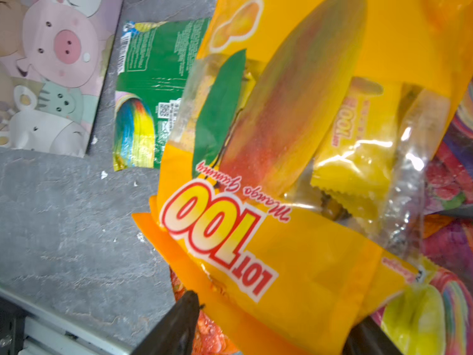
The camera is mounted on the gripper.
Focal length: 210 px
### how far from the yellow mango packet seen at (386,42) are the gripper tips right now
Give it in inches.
4.6

